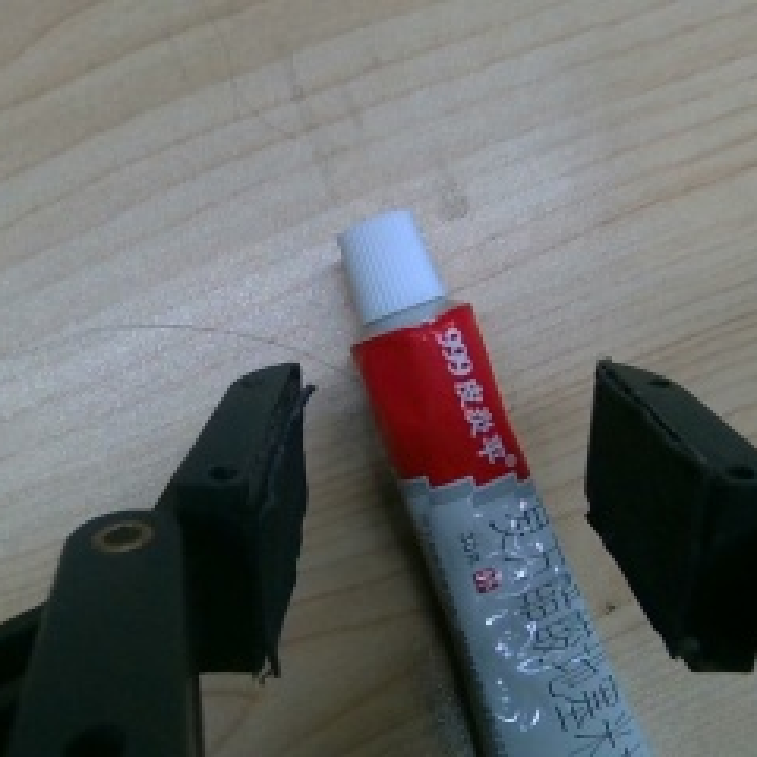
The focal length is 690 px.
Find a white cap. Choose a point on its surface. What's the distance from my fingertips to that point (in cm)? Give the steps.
Where the fingertips would meet: pixel (434, 424), depth: about 11.4 cm
White cap: pixel (386, 260), depth: about 11.3 cm
Ahead = object depth - fingertip depth = 11.3 - 11.4 = -0.1 cm
Right of the fingertips: about -0.8 cm
Down from the fingertips: about -2.7 cm
Straight-line distance = sqrt(ahead^2 + right^2 + down^2) = sqrt((-0.1)^2 + (-0.8)^2 + (-2.7)^2) = 2.8 cm
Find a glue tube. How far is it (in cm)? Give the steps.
Location: (550, 701)
Edge pixels: (413, 523), (528, 477)
Size in pixels = sqrt((528 - 413)^2 + (523 - 477)^2) = 124 px
Real size: about 2.0 cm
Depth = focal length * real size / size in pixels = 690 * 2.0 / 124 = 11.1 cm
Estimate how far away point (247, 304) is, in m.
0.127
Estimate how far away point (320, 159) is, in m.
0.129
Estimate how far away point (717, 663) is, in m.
0.077
